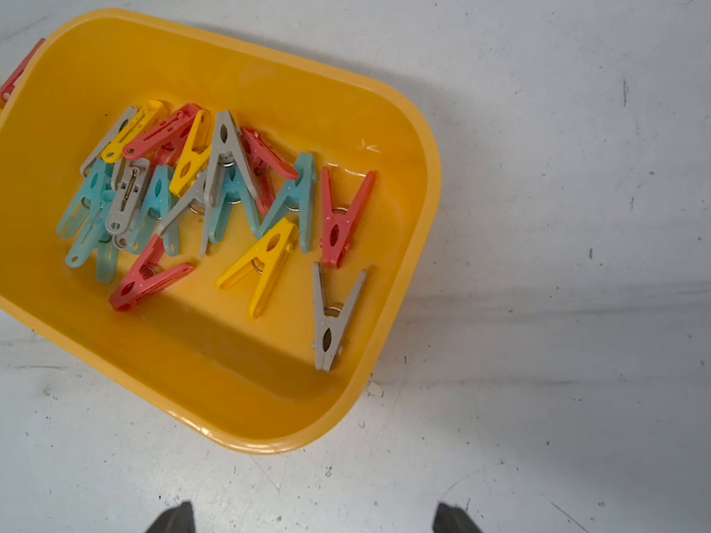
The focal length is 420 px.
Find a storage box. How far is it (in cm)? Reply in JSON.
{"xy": [222, 364], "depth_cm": 24.9}
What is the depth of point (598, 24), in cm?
23.7
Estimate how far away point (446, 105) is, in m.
0.25
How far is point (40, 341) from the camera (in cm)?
28.8
